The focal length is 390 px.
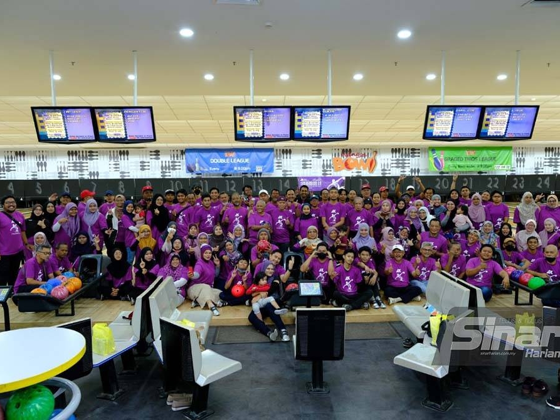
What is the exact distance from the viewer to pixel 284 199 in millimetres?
6351

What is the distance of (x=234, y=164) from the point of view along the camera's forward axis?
43.2 feet

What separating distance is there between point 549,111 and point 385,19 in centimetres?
751

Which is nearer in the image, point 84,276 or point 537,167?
point 84,276

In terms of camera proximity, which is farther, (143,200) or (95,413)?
(143,200)

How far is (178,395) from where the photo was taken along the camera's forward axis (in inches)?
123

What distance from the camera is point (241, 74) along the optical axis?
5.84 metres

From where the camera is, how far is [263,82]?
6232 millimetres

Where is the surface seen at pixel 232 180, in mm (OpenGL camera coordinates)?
(-1593, 976, -13072)

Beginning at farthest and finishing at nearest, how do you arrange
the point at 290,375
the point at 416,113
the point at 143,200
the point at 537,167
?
1. the point at 537,167
2. the point at 416,113
3. the point at 143,200
4. the point at 290,375

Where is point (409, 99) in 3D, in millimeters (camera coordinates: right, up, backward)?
(2695, 2284, -8086)

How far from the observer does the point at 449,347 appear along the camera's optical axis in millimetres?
3107

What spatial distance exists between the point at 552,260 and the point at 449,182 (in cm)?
945

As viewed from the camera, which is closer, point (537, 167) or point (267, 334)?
point (267, 334)

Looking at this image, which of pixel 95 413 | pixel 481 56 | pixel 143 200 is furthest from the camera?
pixel 143 200

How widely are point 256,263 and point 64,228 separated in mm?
2883

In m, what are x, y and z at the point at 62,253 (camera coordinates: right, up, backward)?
(-2.85, -0.57, -5.13)

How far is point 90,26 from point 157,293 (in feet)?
9.21

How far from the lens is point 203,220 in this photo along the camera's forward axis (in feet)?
19.7

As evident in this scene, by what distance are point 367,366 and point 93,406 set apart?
7.81ft

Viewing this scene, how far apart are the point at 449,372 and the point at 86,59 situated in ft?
17.7

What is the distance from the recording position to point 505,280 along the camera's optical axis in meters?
4.73

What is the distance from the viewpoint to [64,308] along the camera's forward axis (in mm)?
5036
